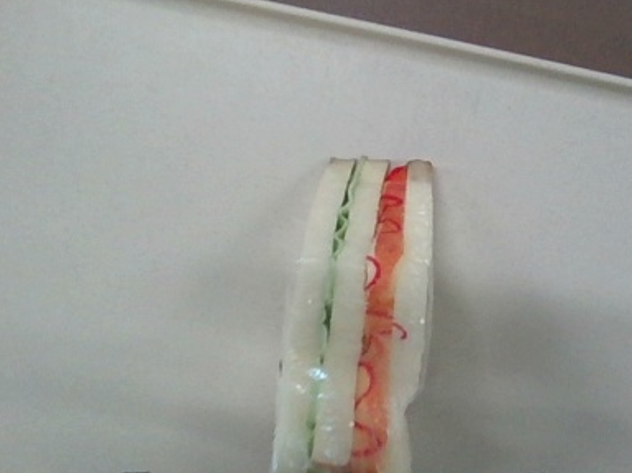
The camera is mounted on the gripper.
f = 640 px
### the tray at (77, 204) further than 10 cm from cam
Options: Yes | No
Yes

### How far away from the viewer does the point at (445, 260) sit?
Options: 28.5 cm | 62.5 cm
28.5 cm

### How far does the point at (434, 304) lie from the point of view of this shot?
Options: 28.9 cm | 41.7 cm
28.9 cm

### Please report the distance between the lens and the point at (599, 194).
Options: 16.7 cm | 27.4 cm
27.4 cm

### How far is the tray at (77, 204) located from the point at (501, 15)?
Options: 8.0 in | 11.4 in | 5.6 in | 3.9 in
8.0 in

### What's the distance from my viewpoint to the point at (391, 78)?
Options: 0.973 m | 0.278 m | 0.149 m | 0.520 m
0.278 m

